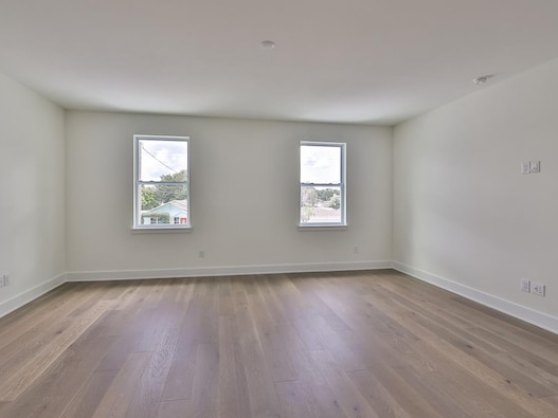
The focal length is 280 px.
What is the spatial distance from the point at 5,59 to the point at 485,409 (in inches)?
179

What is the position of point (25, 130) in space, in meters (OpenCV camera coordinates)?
(-2.93, -0.91, 3.18)

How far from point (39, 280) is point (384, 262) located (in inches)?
201

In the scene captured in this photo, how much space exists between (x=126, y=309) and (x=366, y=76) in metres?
3.58

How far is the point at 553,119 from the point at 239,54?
2.94 m

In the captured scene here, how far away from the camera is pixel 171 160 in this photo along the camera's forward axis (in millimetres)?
4393

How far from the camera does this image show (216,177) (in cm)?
447

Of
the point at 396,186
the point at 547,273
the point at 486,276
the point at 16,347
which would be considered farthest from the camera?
the point at 396,186

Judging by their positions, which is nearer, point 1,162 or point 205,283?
point 1,162

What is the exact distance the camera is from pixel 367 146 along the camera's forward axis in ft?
16.3

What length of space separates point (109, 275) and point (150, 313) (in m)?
1.68

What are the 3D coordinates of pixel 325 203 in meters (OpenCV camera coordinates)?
(0.80, -0.10, 4.94)

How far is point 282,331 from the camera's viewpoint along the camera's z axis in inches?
103

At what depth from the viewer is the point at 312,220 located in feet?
16.0

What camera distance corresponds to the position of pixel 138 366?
2015 millimetres

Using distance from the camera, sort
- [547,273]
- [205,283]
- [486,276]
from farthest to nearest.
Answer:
[205,283]
[486,276]
[547,273]

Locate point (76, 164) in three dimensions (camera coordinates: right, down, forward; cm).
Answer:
(-296, -65, 406)

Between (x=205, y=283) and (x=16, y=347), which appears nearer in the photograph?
(x=16, y=347)

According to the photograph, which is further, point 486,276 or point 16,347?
point 486,276

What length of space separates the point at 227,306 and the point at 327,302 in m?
1.17

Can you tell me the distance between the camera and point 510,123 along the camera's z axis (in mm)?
3076

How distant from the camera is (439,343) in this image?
2.43 meters

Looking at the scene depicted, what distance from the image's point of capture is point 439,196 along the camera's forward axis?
4.04m
